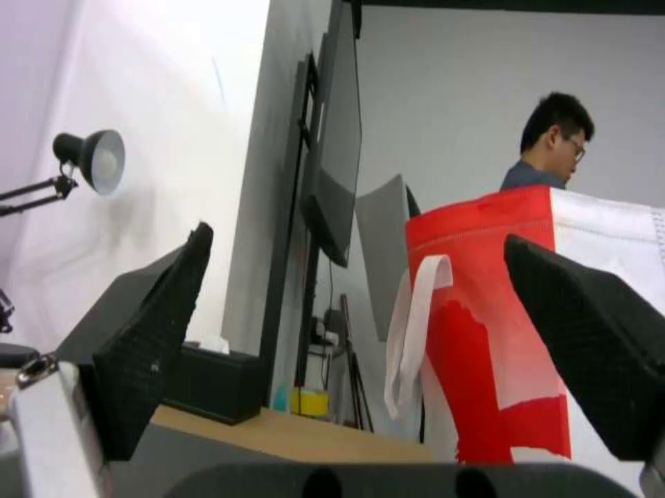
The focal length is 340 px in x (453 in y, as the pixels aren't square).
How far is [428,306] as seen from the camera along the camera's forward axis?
0.324 metres

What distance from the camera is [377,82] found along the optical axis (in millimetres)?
3166

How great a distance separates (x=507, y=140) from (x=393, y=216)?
1.719m

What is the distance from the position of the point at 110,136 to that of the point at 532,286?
38.44 inches

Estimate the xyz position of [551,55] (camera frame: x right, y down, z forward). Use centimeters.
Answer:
(187.5, -125.0, 286.2)

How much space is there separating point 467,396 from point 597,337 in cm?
24.3

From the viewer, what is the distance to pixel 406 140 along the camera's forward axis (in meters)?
3.016

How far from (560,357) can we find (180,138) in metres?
1.040

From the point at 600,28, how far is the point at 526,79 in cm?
67.0

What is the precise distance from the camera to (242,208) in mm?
927

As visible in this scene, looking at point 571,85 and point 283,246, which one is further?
point 571,85

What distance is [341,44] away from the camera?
3.127 ft

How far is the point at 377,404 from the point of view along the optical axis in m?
2.784

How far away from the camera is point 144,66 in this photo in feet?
3.337

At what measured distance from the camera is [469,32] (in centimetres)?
305.7

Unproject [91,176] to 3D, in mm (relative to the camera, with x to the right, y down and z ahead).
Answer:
(-572, -129, 790)

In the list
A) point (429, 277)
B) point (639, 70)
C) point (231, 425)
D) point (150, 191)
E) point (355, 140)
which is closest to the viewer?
point (429, 277)

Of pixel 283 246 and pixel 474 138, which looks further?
pixel 474 138

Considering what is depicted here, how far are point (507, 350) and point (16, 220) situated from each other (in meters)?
1.345

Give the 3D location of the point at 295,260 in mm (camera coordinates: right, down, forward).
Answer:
(-143, 33, 1281)

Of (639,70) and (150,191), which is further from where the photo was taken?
(639,70)

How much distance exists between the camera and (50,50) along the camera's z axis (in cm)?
106.1

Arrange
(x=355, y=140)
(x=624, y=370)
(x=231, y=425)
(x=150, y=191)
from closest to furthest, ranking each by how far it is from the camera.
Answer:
(x=624, y=370), (x=231, y=425), (x=150, y=191), (x=355, y=140)
